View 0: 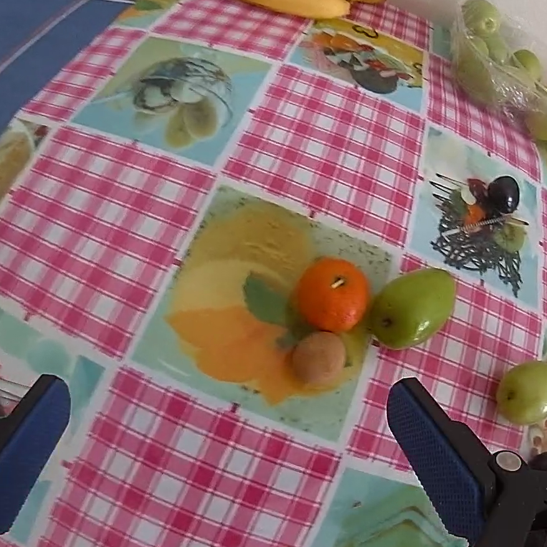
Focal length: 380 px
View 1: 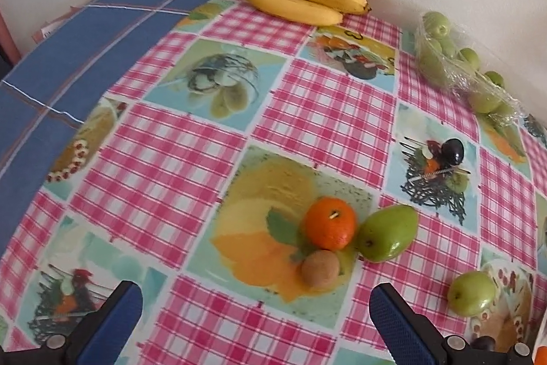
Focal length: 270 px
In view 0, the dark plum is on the right.
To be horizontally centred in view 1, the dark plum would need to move left.
